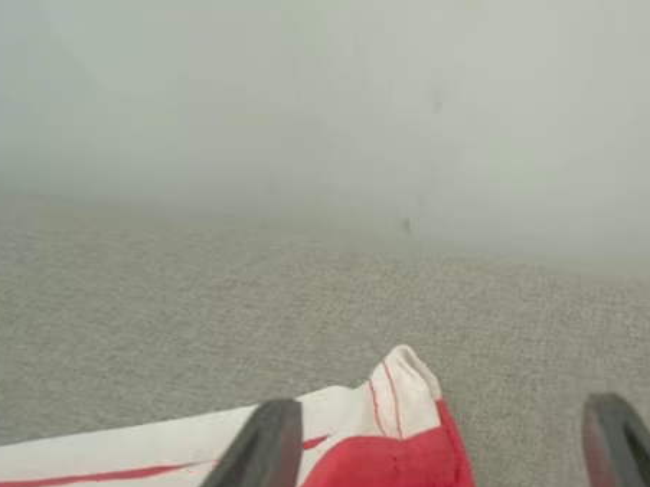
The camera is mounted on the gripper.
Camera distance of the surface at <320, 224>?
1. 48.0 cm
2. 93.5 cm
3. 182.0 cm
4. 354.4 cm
1.

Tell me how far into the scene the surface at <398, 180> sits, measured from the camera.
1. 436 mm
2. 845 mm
1.

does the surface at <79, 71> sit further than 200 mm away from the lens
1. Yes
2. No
1.

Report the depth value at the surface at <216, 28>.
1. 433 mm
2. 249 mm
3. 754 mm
1.

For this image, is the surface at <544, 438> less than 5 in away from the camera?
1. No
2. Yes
1.

